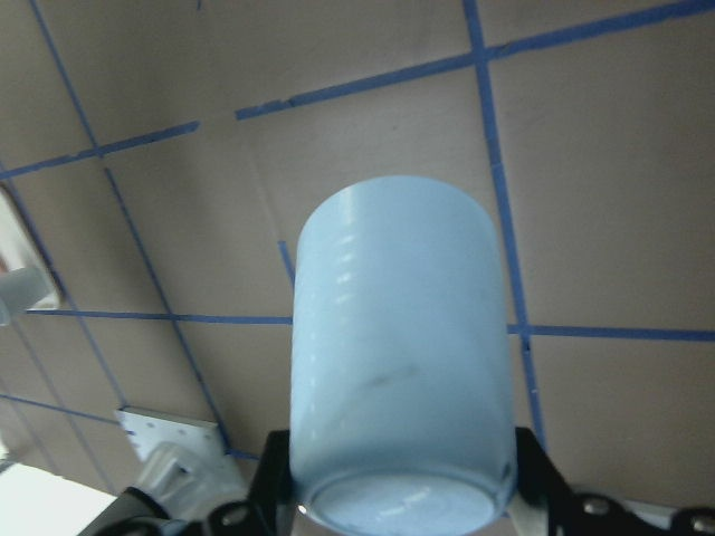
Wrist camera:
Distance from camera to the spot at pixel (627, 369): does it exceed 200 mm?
yes
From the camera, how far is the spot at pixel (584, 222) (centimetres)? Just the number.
40.7
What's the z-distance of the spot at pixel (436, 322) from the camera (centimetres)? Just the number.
13.3
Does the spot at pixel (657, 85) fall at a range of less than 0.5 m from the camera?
yes
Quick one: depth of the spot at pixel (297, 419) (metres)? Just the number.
0.138
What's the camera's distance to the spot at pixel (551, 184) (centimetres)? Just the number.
40.6
